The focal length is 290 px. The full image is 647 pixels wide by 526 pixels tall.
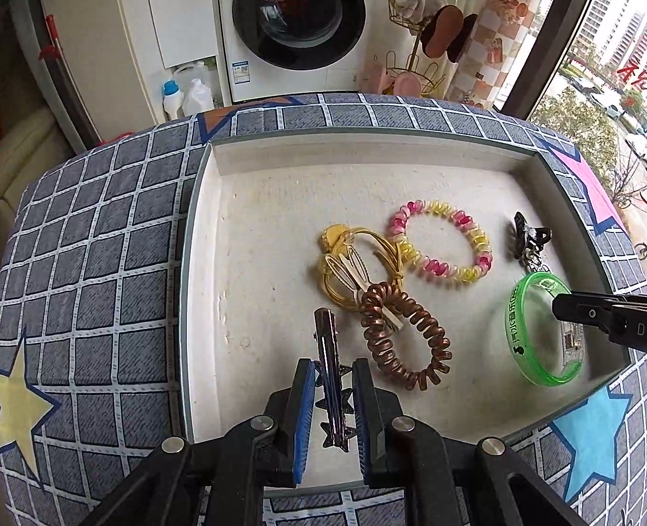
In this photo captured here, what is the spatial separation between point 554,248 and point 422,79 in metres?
1.309

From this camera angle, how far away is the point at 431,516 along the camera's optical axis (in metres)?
0.037

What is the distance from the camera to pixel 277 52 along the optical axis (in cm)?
91.7

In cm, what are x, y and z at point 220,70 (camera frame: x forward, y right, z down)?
(99.9, -44.2, -83.5)

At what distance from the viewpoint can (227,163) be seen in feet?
0.660

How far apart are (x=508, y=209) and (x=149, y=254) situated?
28.2 centimetres

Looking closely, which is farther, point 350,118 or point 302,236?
point 350,118

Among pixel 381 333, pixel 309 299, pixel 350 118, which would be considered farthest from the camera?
pixel 350 118

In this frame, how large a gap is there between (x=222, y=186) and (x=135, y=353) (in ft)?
0.433

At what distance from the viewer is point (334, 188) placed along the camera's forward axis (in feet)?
0.678

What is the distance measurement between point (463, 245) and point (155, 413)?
0.735 ft

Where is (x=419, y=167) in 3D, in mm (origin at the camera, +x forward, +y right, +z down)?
(225, 78, -81)

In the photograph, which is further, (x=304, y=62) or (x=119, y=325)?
(x=304, y=62)

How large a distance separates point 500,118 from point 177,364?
0.419 meters

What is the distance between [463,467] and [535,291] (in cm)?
16.5

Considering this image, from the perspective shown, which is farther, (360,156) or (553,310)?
(360,156)

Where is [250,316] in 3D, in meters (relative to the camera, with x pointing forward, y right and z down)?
(0.159, -0.041, 0.030)

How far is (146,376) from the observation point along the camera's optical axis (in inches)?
5.49

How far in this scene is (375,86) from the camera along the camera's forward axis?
1.079 metres

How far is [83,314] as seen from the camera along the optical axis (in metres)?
0.155

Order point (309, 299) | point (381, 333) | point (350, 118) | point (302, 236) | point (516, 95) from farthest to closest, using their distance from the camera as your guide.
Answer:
point (516, 95), point (350, 118), point (302, 236), point (309, 299), point (381, 333)

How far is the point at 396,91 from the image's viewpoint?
3.324 feet

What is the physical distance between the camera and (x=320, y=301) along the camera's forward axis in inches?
6.46
